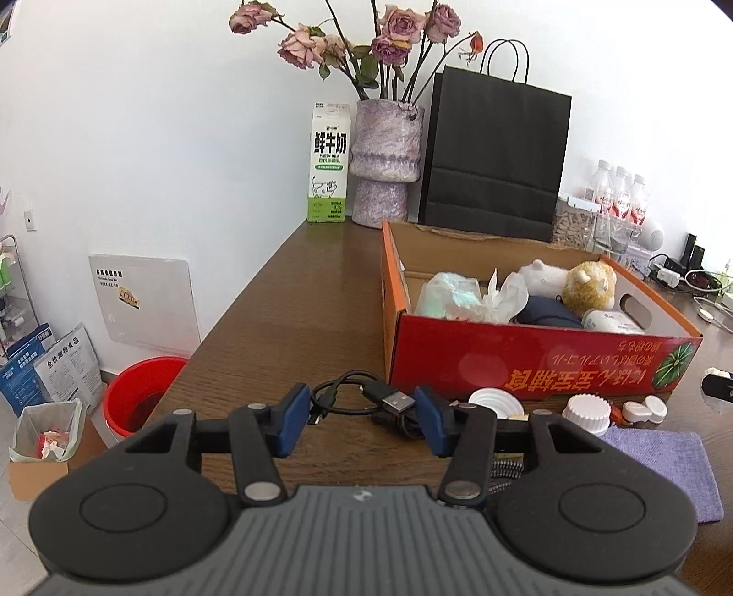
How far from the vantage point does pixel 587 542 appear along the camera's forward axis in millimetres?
38

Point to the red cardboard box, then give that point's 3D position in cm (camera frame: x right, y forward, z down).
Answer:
(526, 358), at (11.5, 22.0, 3.6)

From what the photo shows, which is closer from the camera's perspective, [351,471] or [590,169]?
[351,471]

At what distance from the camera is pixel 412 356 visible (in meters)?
0.22

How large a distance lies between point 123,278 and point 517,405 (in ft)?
3.54

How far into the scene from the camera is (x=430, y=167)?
570 mm

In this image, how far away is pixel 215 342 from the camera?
11.31 inches

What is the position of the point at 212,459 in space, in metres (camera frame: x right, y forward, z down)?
(-0.093, 0.181, 0.094)

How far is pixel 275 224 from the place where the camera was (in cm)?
76.1

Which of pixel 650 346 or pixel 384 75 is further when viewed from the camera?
pixel 384 75

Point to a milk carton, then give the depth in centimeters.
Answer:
(328, 165), 59.6 centimeters

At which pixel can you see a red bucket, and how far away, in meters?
[141,394], 0.877 meters

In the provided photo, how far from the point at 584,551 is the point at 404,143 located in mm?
607

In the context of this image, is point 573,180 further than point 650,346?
Yes

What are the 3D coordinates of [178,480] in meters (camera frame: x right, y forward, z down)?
(-0.038, 0.056, 0.036)

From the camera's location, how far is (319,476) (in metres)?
0.18

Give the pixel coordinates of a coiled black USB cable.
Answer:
(366,399)

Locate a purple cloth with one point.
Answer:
[664, 463]

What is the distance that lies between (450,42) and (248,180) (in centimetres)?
53.9

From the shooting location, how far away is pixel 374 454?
0.654 ft

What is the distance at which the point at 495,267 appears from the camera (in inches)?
16.93

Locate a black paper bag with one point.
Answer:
(495, 155)

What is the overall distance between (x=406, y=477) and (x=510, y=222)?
0.55 m
